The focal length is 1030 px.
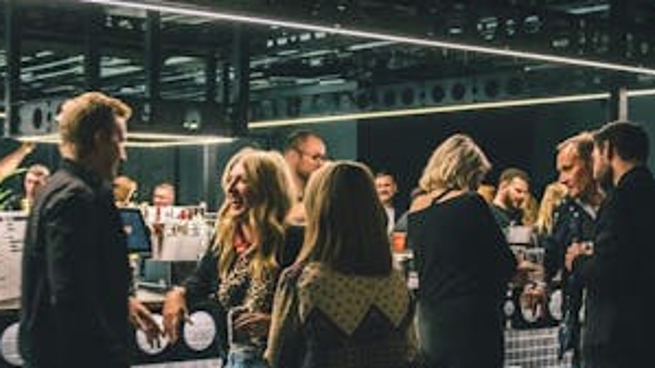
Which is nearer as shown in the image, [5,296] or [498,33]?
[5,296]

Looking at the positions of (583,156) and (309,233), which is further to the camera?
(583,156)

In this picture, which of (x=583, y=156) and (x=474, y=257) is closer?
(x=474, y=257)

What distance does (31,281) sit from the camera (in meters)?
2.72

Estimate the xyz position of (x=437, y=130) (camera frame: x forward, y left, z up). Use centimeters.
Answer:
(1532, -158, 78)

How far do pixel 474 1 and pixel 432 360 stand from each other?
105 inches

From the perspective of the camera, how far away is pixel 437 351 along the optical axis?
387 cm

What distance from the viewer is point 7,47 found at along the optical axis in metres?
8.09

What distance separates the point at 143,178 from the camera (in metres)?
20.1

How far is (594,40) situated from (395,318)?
4.08 meters

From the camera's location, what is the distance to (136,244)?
4.03 meters

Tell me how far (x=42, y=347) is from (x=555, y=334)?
332cm

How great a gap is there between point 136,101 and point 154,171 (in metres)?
12.0

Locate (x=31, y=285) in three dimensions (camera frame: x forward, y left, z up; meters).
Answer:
(2.72, 0.80, -0.28)

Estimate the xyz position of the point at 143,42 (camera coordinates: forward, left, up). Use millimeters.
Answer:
(9551, 1727, 1327)

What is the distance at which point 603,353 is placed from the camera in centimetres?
368

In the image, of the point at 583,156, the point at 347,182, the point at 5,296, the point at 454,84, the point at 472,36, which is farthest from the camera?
the point at 454,84

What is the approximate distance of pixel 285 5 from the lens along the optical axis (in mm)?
5000

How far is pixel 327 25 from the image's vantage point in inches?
203

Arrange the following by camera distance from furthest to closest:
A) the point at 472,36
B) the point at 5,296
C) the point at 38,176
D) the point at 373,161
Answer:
the point at 373,161
the point at 38,176
the point at 472,36
the point at 5,296

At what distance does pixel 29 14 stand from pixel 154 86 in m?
1.41

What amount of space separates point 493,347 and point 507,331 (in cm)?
125

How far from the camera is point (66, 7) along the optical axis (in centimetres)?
886
